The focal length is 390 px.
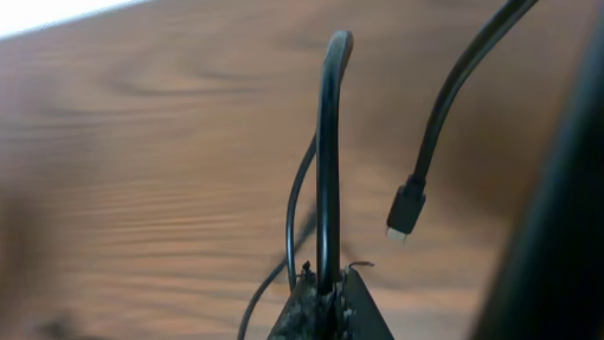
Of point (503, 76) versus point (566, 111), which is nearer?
point (566, 111)

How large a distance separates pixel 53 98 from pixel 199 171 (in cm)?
22.4

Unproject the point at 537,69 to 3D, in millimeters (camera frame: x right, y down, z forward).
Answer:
(183, -78, 287)

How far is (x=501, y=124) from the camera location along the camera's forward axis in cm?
28.2

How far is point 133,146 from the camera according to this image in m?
0.385

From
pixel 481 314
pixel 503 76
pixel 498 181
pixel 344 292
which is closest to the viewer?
pixel 344 292

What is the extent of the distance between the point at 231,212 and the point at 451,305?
0.185 m

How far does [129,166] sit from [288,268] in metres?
0.193

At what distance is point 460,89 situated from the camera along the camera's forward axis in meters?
0.300

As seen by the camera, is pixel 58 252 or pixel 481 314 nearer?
pixel 481 314

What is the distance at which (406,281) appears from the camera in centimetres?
26.8

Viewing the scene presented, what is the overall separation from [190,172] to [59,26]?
0.296 meters

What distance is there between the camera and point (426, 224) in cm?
27.6

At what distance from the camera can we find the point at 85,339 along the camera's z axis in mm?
332

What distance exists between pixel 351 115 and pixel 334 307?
25.8 centimetres

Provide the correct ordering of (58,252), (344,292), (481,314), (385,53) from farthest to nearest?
(58,252)
(385,53)
(481,314)
(344,292)

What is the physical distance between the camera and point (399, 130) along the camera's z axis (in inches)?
12.02

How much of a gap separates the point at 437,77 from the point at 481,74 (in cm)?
3.4

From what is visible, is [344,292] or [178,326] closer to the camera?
[344,292]

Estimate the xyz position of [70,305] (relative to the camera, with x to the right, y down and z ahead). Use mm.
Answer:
(-203, 119, 348)

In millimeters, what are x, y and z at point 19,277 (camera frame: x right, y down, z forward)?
(-267, 102, 376)

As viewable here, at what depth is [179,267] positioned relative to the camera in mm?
327

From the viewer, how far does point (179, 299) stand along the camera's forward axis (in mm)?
318
